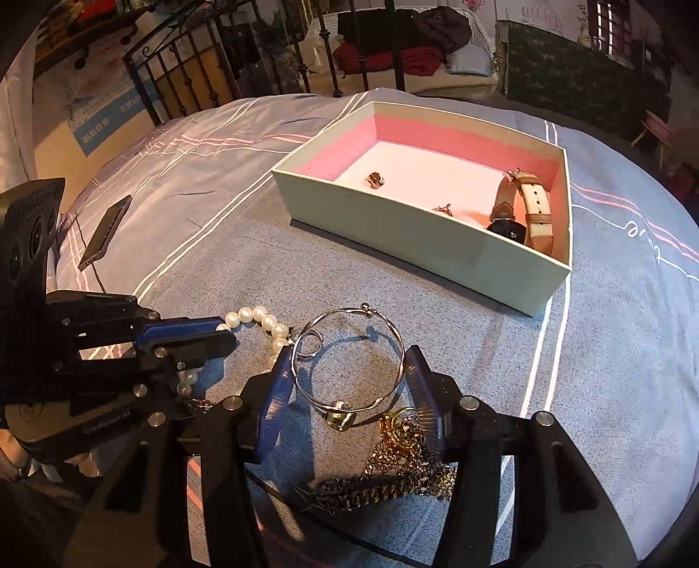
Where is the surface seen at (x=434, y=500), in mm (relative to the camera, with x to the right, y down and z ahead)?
(40, 102, 90)

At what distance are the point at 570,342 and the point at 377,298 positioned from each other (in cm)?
12.6

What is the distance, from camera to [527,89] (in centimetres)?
139.5

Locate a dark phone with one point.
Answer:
(105,232)

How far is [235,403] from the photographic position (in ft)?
0.250

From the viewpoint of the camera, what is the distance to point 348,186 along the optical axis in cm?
15.0

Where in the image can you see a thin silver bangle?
(396, 339)

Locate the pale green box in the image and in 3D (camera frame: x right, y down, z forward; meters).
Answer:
(420, 236), at (0.040, -0.026, 0.146)

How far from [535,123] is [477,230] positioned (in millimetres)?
331

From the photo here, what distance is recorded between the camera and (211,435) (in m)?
0.061

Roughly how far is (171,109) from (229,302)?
1.455 meters

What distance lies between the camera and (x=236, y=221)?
9.48 inches

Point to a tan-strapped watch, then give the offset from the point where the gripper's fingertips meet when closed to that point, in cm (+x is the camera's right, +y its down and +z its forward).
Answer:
(533, 210), offset (10.1, -7.6, -0.9)

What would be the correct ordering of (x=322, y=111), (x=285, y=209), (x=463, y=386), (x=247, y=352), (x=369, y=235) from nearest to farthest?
(x=463, y=386)
(x=247, y=352)
(x=369, y=235)
(x=285, y=209)
(x=322, y=111)

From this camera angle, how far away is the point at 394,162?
244 mm

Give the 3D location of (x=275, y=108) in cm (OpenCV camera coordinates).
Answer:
(-15.1, -36.0, 45.9)

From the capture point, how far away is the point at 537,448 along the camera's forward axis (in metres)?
0.051

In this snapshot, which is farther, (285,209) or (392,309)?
(285,209)

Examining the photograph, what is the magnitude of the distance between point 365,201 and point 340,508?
6.42 inches

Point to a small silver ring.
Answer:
[308, 343]

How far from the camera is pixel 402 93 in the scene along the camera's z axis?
0.391m

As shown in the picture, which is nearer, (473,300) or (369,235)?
(473,300)

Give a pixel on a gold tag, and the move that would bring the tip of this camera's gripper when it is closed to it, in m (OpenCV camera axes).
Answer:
(341, 420), offset (-0.005, 0.031, -0.009)
